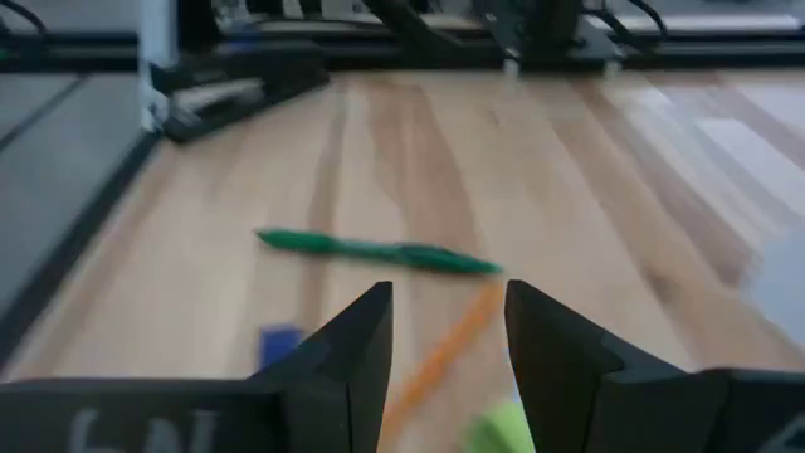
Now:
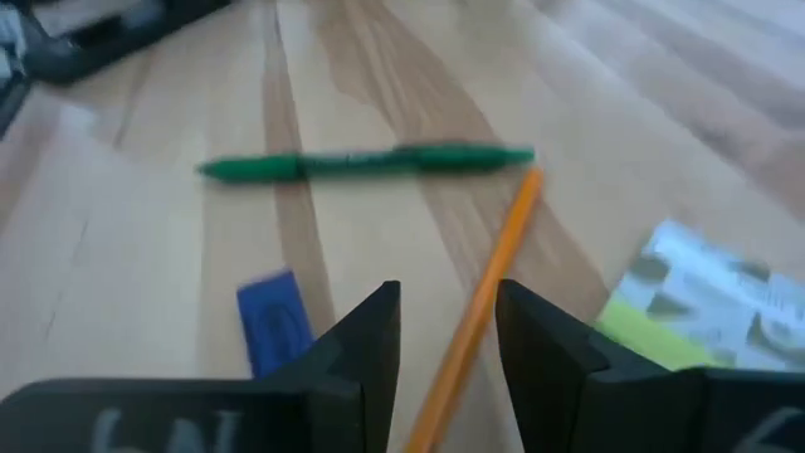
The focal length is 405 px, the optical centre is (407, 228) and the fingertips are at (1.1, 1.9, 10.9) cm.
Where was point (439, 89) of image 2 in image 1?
[451, 199]
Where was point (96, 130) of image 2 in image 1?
[196, 184]
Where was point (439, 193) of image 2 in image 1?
[420, 287]
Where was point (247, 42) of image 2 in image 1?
[316, 126]
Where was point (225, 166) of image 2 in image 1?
[274, 236]
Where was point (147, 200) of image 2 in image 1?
[217, 250]
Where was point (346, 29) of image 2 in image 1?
[395, 129]
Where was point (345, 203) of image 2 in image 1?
[351, 281]
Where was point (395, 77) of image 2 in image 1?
[421, 180]
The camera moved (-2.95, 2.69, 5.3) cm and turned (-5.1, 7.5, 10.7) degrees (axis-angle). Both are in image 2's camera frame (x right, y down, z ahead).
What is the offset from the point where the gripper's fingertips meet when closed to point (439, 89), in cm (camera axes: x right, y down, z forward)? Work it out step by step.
Same point in image 1: (451, 199)
Lens distortion: small
Without the rotation = (451, 199) rotated by (5.1, -7.5, -10.7) degrees = (389, 160)
Disparity in y = 160 − 89 = 71 px
Pixels from centre = 160 − 228 = -68 px
Depth = (focal length × move down − pixels from centre × move ahead) / disparity = (405 × 2.69 − (-68) × 5.3) / 71 = (1089.45 − (-360.4)) / 71 = 1449.85 / 71 = 20.4 cm
Right of the camera = (x − centre x) × depth / focal length = (439 − 407) × 20.4 / 405 = 1.6 cm
Down from the camera = (y − centre y) × depth / focal length = (89 − 228) × 20.4 / 405 = -7.0 cm
From the fingertips = (right, down, depth) − fingertips = (1.6, -7.0, 20.4) − (1.1, 1.9, 10.9) = (0.5, -8.9, 9.5) cm
Between the fingers? no
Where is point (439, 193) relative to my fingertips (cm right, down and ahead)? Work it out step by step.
Same point in image 1: (420, 287)
Lens distortion: small
Without the rotation = (420, 287) rotated by (5.1, -7.5, -10.7) degrees = (375, 252)
Disparity in x = 375 − 439 = -64 px
Pixels from centre = 375 − 407 = -32 px
Depth = (focal length × move right − pixels from centre × move ahead) / disparity = (405 × (-2.95) − (-32) × 5.3) / (-64) = (-1194.75 − (-169.6)) / (-64) = -1025.15 / (-64) = 16.0 cm
Right of the camera = (x − centre x) × depth / focal length = (439 − 407) × 16.0 / 405 = 1.3 cm
Down from the camera = (y − centre y) × depth / focal length = (193 − 228) × 16.0 / 405 = -1.4 cm
From the fingertips = (right, down, depth) − fingertips = (1.3, -1.4, 16.0) − (1.1, 1.9, 10.9) = (0.2, -3.3, 5.1) cm
Between the fingers? no
